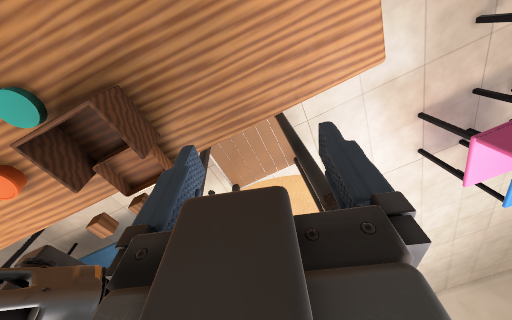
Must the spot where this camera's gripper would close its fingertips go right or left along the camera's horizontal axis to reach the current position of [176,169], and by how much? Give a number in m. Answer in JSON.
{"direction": "left", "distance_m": 0.053}

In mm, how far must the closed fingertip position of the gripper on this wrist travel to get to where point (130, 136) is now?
420

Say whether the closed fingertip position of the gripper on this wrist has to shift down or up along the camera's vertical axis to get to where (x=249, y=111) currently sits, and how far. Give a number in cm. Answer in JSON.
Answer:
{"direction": "up", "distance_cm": 13.1}

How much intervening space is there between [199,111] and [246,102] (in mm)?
134

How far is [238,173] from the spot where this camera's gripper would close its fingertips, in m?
1.330

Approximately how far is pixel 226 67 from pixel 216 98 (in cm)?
8.4

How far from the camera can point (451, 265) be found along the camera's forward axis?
299.1 cm

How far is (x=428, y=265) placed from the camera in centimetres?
290.9

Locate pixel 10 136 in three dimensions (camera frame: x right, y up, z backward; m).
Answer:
(-0.665, 0.064, -0.538)

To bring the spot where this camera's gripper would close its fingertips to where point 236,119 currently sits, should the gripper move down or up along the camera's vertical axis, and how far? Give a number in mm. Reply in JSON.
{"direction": "up", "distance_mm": 110}

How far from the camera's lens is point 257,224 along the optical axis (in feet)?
0.153

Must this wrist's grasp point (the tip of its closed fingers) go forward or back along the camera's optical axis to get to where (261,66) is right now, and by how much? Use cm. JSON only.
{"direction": "forward", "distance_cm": 35.5}

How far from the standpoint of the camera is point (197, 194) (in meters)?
0.142

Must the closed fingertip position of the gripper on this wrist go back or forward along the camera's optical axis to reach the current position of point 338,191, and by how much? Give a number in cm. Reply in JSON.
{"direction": "back", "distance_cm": 3.9}

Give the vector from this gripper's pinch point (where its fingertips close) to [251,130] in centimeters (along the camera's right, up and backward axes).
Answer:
(-3.1, 18.4, -114.3)

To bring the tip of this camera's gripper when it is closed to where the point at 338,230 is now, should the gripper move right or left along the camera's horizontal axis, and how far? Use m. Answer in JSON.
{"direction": "right", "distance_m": 0.026}

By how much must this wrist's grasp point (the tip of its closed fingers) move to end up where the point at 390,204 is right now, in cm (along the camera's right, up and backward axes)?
(5.2, -2.6, 8.0)

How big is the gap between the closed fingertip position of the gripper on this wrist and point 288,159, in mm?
1320

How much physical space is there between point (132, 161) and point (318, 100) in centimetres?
120.4

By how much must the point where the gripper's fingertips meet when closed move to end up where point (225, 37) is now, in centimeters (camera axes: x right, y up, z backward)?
(-7.3, 28.2, -31.3)
